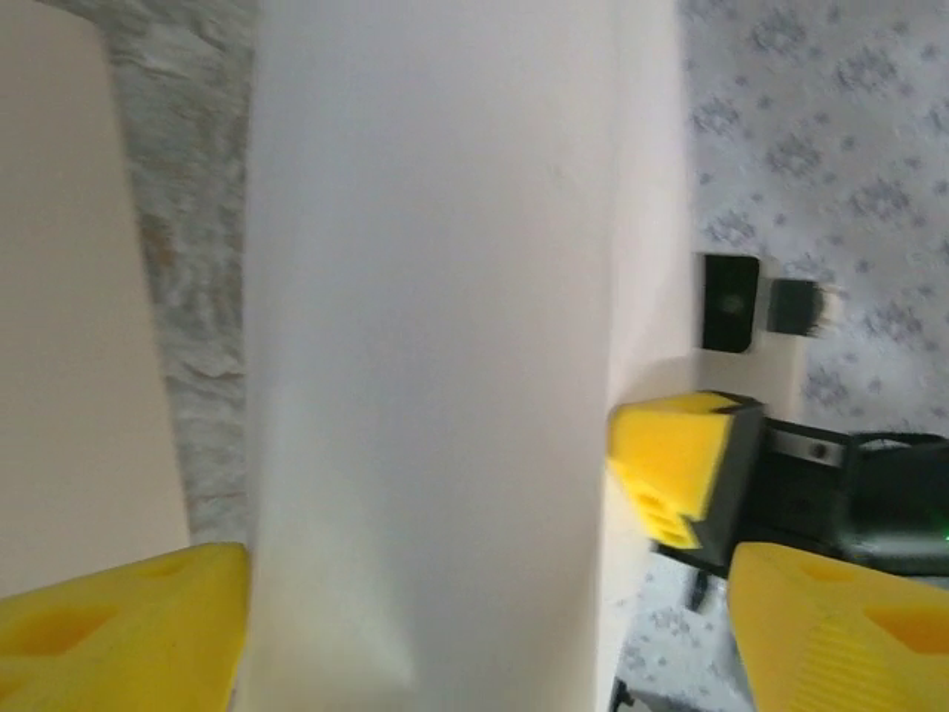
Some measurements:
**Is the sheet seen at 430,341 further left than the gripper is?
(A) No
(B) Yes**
B

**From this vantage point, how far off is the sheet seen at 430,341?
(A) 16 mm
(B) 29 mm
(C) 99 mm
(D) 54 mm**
C

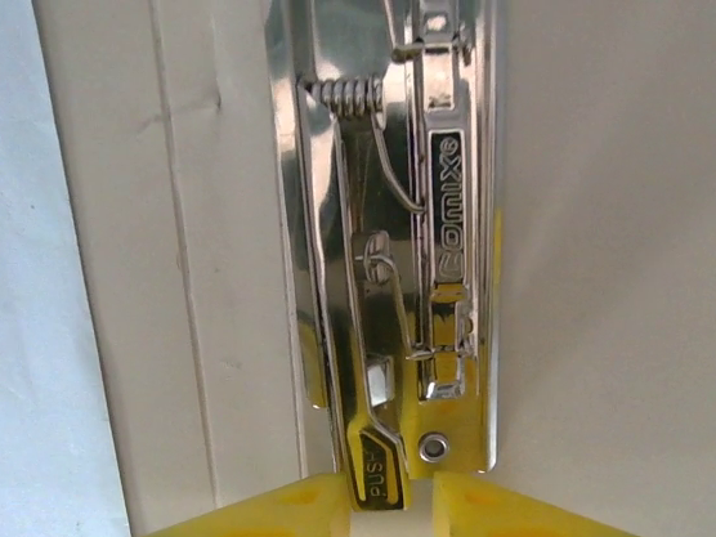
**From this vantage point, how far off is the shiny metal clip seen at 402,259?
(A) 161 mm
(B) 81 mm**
B

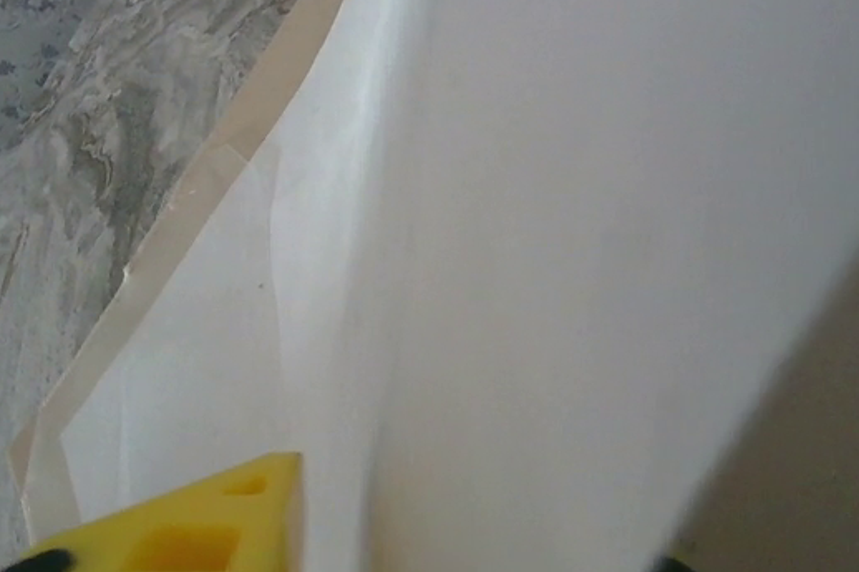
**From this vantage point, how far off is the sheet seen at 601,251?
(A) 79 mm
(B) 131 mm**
B

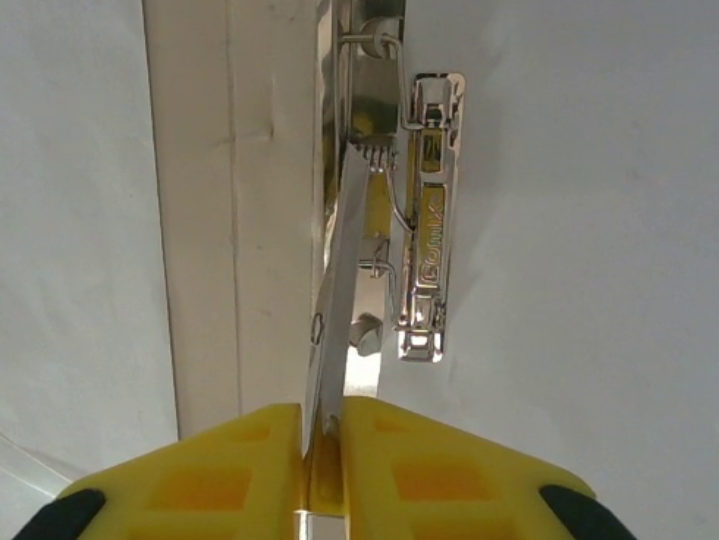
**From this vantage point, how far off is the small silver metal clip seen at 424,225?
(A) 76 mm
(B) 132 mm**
B

